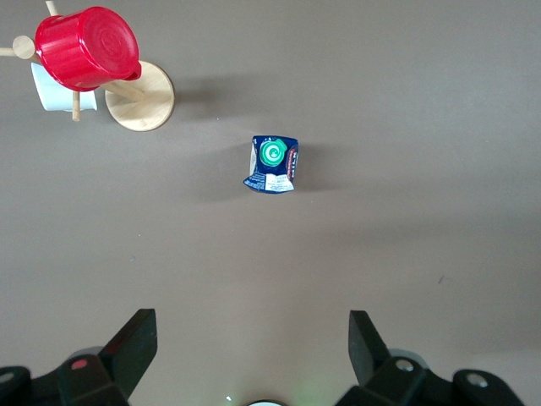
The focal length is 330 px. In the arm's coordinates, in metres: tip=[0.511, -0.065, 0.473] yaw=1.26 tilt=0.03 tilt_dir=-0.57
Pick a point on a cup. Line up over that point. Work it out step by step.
Cup: at (57, 97)
Going straight down, the gripper lands at: (270, 208)
Offset right in the image ≈ -0.279 m
Offset up in the image ≈ 0.179 m
Image right, in the arm's axes = (cos(yaw), sin(yaw)) = (cos(1.26), sin(1.26)) = (0.306, 0.952)
Image up, in the arm's axes = (-sin(yaw), cos(yaw)) = (-0.952, 0.306)
Move = offset right × image right + offset up × image up = -0.279 × (0.306, 0.952) + 0.179 × (-0.952, 0.306) = (-0.256, -0.211) m
New position = tip + move = (0.511, -0.065) + (-0.256, -0.211) = (0.255, -0.276) m
Distance to move = √((-0.256)² + (-0.211)²) = 0.332 m
Lined up before the move (within 0.02 m)? 0.332 ≥ 0.02, so no
